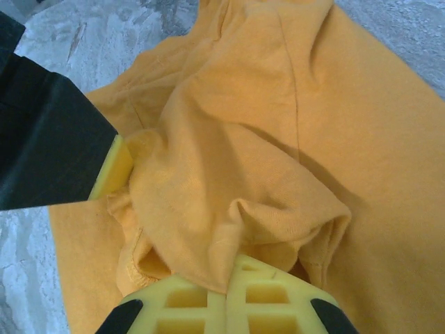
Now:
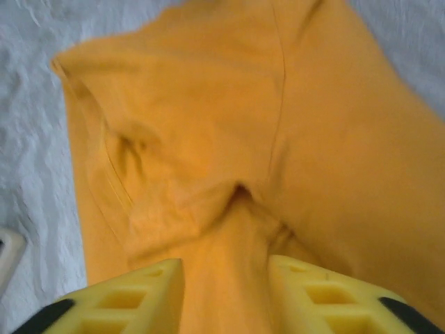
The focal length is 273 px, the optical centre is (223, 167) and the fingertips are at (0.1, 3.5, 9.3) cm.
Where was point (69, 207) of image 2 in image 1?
[57, 303]
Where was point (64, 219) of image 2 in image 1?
[53, 321]
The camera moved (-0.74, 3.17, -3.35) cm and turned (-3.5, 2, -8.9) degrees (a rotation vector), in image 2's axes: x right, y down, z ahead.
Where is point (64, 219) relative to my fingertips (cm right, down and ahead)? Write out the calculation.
Match in image 1: (53, 321)
Lens distortion: small
With the camera's turn undone = (53, 321) rotated by (3.5, -2, 8.9) degrees = (24, 275)
Disparity in y = 275 - 219 = 56 px
Pixels from centre = 275 - 167 = 108 px
Depth = (focal length * move down - pixels from centre * move ahead) / disparity = (273 * 3.17 - 108 * (-3.35)) / 56 = (865.41 - (-361.8)) / 56 = 1227.21 / 56 = 21.9 cm
Right of the camera ≈ -12.9 cm
Down from the camera ≈ 4.3 cm
Offset = (right, down, depth) - fingertips = (-12.9, 4.3, 21.9) - (0.1, 3.5, 9.3) = (-13.0, 0.8, 12.6) cm
Between the fingers? no
